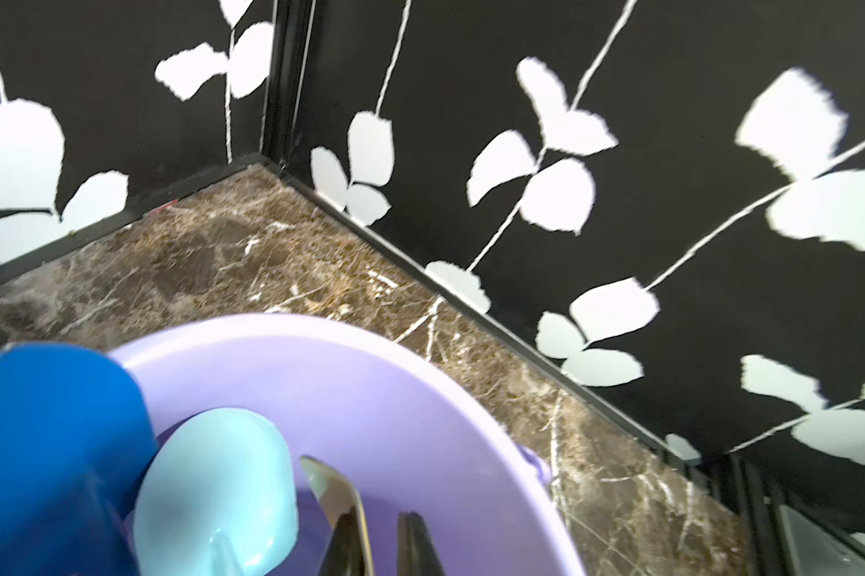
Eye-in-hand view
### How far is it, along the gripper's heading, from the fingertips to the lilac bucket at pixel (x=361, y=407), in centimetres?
The lilac bucket at pixel (x=361, y=407): 8.3cm.

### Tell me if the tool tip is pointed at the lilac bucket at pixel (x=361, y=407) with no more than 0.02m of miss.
no

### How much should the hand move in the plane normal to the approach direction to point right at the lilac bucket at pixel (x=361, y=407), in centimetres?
Move the gripper 0.9cm to the left and 3.3cm down.

